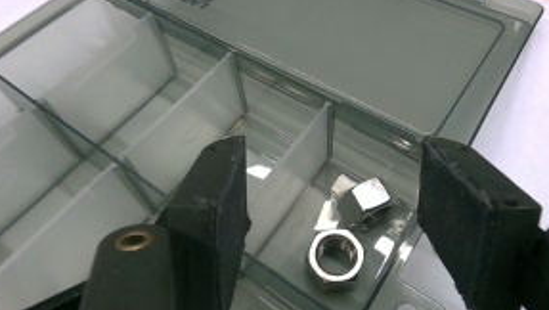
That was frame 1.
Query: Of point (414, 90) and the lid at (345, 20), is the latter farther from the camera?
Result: Yes.
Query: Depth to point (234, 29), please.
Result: 23.0 cm.
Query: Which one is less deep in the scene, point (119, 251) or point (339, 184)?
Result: Point (119, 251).
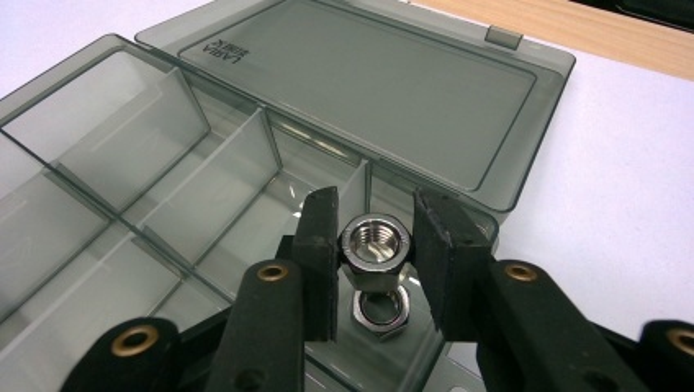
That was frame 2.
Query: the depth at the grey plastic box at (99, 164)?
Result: 14.4 cm.
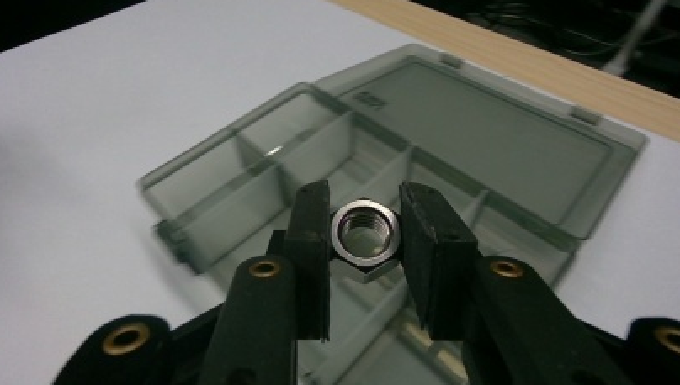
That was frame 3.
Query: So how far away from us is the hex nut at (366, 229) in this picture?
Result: 10.0 cm.
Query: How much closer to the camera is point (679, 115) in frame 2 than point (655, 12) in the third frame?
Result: 101.2 cm.
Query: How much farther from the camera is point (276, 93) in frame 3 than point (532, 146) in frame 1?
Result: 13.7 cm.
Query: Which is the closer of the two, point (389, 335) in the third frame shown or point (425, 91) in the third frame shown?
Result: Point (389, 335) in the third frame shown.
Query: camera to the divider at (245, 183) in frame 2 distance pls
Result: 15.3 cm.
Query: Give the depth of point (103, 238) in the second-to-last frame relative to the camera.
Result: 15.7 cm.
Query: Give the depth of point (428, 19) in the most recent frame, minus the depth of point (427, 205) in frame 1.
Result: 33.0 cm.
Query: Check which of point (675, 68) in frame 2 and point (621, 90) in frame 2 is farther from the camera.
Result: Point (675, 68) in frame 2.
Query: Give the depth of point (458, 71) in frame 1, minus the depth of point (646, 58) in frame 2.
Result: -3.8 cm.
